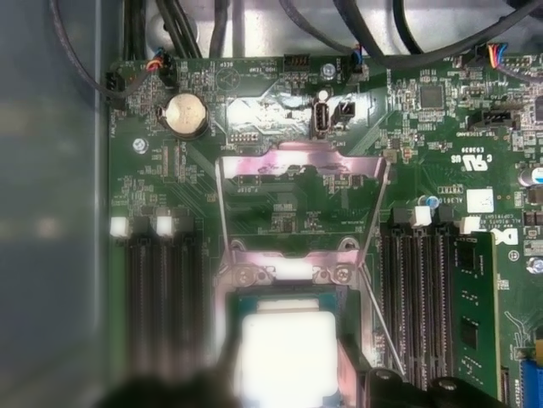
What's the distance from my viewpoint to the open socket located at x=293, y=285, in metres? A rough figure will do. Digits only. 0.16
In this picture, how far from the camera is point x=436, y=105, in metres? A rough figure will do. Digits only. 0.17
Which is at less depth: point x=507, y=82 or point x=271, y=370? point x=271, y=370
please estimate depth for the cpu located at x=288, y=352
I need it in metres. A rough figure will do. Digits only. 0.14
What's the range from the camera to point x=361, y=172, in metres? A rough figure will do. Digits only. 0.16
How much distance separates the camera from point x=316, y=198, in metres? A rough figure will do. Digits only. 0.17
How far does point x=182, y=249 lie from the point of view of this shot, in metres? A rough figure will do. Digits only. 0.16
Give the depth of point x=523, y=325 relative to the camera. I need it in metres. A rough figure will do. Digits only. 0.17
